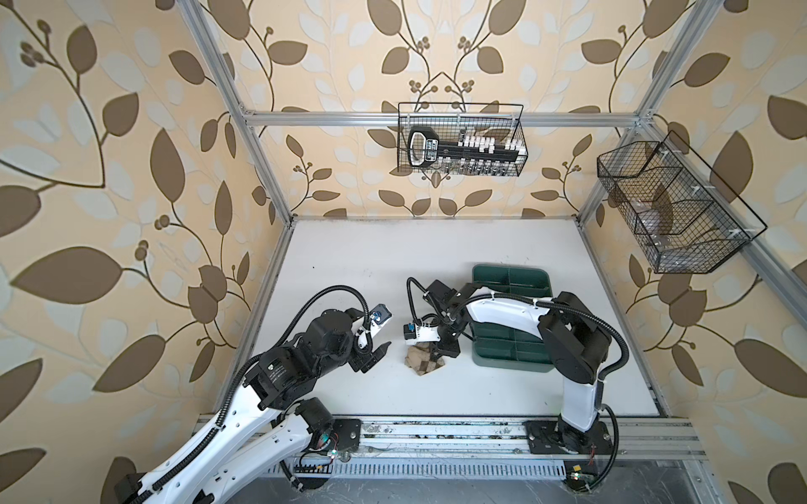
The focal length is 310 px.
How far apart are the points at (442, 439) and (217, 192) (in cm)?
87.6
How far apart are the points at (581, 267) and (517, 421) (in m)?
0.576
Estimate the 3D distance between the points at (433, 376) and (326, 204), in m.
0.755
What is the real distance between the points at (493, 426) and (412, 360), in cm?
25.3
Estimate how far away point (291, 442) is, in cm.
59.7
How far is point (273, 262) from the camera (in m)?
1.152
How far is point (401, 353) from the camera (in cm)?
85.9
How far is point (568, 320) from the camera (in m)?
0.550
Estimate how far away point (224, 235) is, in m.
0.877
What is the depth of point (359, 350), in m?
0.597
